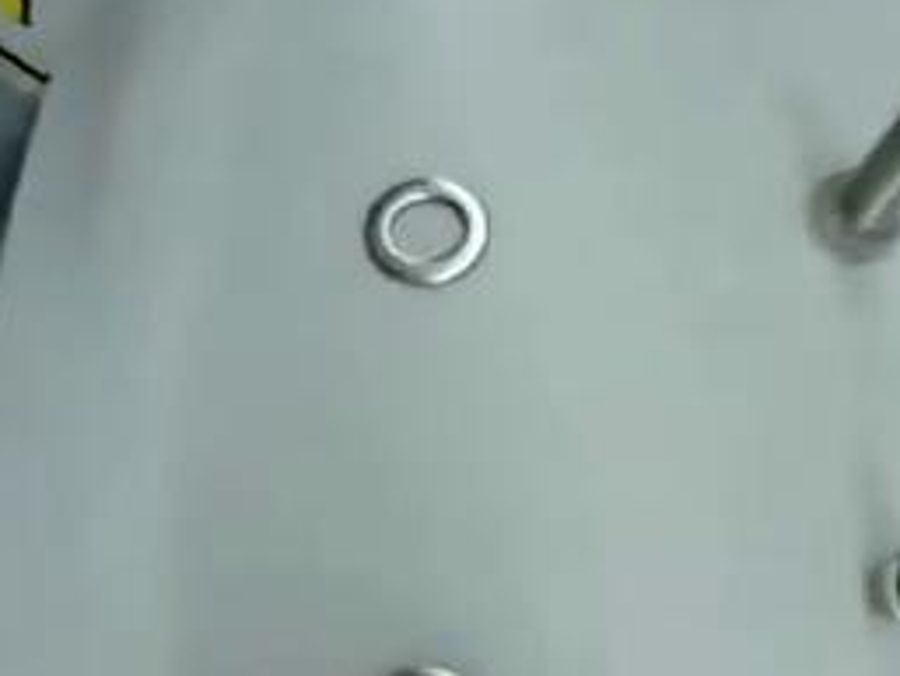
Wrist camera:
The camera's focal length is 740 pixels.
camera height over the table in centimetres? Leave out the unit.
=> 18.5
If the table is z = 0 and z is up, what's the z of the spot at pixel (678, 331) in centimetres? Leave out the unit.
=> 0.0
